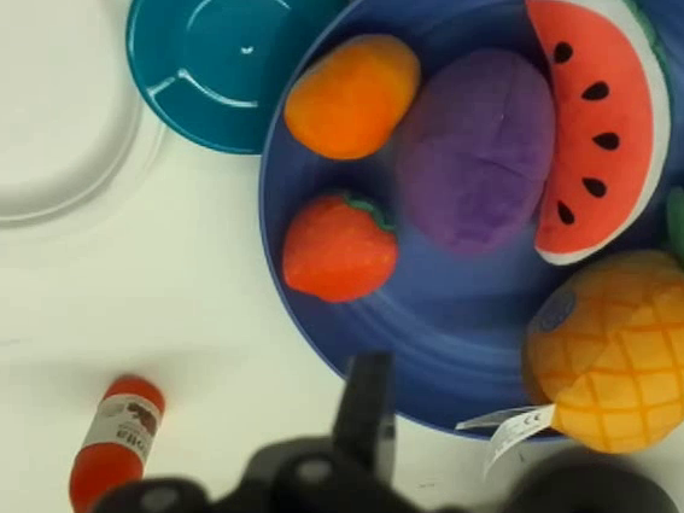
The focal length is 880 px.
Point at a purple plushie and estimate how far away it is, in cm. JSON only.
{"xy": [473, 152], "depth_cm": 35.4}
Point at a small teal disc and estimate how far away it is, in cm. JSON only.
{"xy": [223, 45], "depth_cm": 39.0}
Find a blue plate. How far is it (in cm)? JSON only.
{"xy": [454, 334], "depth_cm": 46.7}
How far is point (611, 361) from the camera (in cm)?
38.8
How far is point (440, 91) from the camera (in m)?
0.363
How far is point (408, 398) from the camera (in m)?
0.450
